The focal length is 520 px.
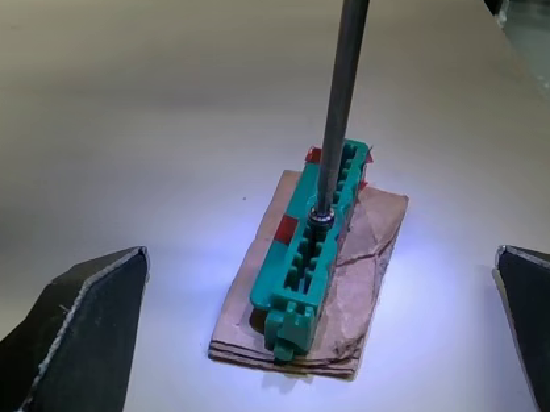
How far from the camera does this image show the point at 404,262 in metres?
0.106

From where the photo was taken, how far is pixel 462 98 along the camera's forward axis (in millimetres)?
146

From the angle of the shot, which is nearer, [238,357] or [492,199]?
[238,357]

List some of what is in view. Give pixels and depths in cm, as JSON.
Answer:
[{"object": "green plastic block", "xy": [311, 265], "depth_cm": 9.2}]

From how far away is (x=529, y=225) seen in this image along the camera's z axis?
4.41 inches

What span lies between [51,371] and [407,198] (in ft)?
0.266

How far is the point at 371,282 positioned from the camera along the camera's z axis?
10.1cm

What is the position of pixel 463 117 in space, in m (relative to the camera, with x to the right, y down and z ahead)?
(0.051, -0.024, 0.139)

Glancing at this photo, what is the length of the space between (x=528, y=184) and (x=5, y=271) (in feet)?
0.386

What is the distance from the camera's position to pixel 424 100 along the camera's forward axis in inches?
5.72

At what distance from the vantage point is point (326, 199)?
0.304 feet

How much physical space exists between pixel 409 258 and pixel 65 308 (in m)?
0.067

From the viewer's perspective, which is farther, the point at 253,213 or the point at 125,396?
the point at 253,213

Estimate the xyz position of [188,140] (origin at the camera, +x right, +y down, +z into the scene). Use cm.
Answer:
(-2.2, -1.7, 13.5)

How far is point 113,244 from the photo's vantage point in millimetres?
111

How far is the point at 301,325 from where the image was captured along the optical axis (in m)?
0.085

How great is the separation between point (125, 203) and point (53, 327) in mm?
53

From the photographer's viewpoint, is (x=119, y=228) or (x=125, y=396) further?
(x=119, y=228)
